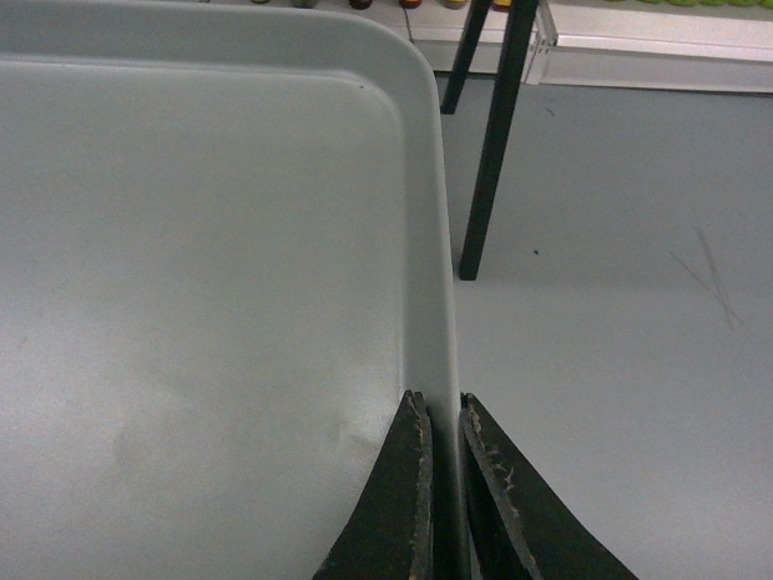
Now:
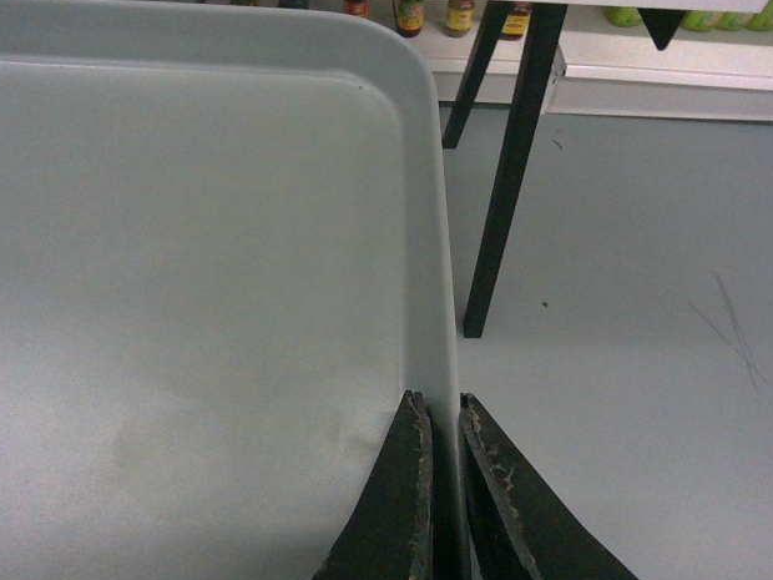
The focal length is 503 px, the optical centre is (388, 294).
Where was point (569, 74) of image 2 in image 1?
[561, 43]
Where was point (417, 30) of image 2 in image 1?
[418, 1]
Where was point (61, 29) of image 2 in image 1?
out of view
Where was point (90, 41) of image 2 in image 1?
out of view
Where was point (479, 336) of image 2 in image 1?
[474, 278]
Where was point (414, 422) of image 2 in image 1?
on the gripper
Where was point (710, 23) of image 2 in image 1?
out of view
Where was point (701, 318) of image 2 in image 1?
[682, 267]
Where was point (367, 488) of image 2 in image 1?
on the gripper
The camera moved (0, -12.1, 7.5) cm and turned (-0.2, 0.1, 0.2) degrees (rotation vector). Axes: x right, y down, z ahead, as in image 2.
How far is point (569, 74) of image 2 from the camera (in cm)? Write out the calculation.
Same point in image 1: (561, 43)
Lens distortion: small
Corrected for the turn = (561, 43) rotated by (0.2, -0.1, -0.2) degrees = (559, 40)
Parallax in y = 40 - 74 = -34 px
Pixels from centre = 40 - 294 = -254 px
Depth = (focal length * move down - pixels from centre * move ahead) / parallax = (503 * (-12.1) - (-254) * 7.5) / (-34) = (-6086.3 - (-1905)) / (-34) = -4181.3 / (-34) = 123.0 cm
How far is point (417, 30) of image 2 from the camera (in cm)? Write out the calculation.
Same point in image 1: (418, 1)
Lens distortion: small
Corrected for the turn = (418, 1) rotated by (0.2, -0.1, -0.2) degrees = (416, -1)
Parallax in y = -1 - 30 = -31 px
Pixels from centre = -1 - 294 = -295 px
Depth = (focal length * move down - pixels from centre * move ahead) / parallax = (503 * (-12.1) - (-295) * 7.5) / (-31) = (-6086.3 - (-2212.5)) / (-31) = -3873.8 / (-31) = 125.0 cm
